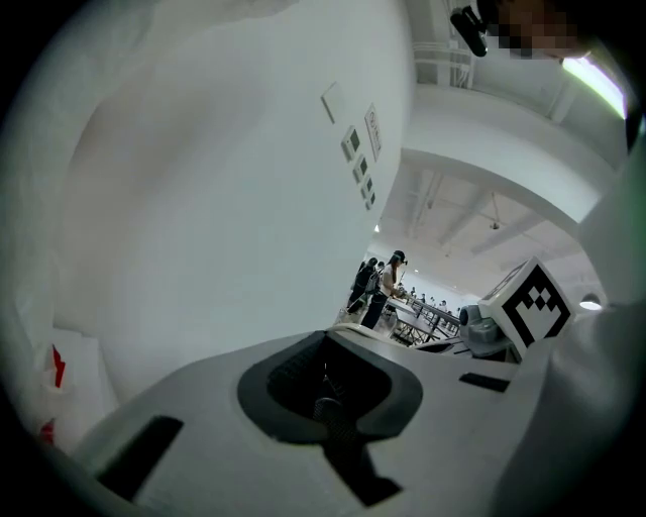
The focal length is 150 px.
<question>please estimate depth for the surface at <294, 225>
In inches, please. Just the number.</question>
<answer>15.1</answer>
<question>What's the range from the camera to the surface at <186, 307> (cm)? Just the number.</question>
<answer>21.4</answer>
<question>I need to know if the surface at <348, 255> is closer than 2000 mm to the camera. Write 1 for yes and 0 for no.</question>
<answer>1</answer>
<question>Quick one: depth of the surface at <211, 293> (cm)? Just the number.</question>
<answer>25.2</answer>
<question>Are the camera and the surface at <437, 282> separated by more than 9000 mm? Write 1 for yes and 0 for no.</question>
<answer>0</answer>
